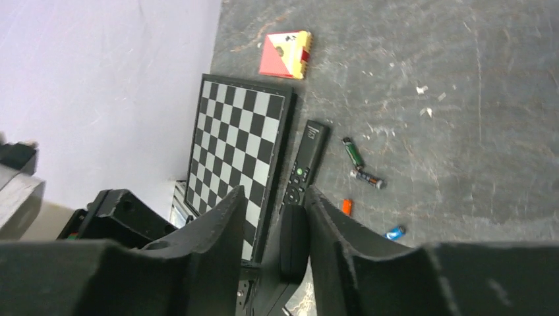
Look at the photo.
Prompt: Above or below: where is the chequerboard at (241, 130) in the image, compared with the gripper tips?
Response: above

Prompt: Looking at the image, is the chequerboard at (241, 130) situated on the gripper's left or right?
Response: left

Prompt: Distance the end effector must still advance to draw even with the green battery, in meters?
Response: 0.147

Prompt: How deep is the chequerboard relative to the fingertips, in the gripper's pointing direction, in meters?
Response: 0.279

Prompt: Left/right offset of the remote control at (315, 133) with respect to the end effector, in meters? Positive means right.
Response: 0.051

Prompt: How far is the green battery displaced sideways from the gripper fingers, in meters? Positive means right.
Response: 0.089

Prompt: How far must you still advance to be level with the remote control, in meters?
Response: 0.186

